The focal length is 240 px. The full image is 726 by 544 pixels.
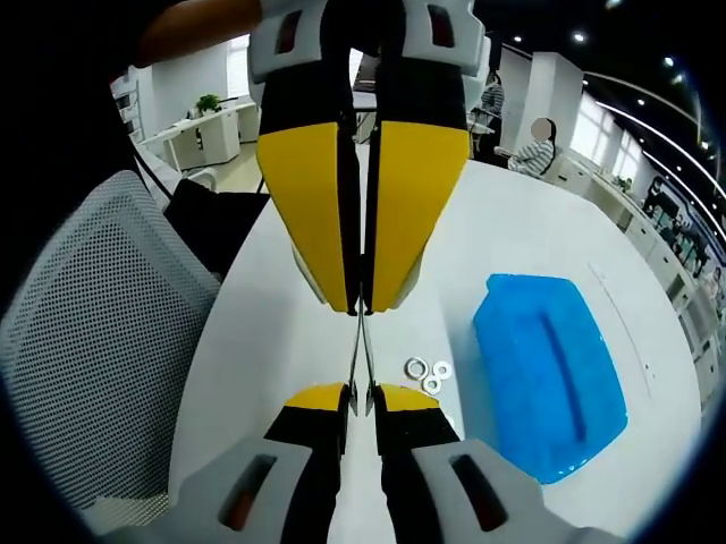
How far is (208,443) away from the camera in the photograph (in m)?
0.111

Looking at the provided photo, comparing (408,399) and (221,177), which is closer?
(408,399)

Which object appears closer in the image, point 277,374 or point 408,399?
point 408,399

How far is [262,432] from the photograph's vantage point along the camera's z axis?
0.419ft

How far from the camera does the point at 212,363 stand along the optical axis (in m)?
0.157

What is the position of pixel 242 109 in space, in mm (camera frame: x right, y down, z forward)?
(-1908, -2637, 2712)

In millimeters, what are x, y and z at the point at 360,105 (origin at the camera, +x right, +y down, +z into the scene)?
(-11, -492, 561)

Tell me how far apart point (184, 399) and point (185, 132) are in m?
3.904

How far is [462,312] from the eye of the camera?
0.704 ft

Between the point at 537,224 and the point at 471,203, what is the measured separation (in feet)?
0.481

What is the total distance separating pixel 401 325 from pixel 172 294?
0.209 meters

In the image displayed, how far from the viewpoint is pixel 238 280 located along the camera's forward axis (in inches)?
8.70

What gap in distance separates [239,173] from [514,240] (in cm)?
276.6

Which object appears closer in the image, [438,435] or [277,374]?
[438,435]

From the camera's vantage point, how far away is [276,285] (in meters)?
0.222

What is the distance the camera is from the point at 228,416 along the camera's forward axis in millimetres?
131

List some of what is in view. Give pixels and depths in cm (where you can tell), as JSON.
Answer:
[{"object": "tweezers", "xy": [354, 367]}, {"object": "container", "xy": [545, 375], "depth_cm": 16.2}]

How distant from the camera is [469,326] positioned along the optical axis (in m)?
0.203
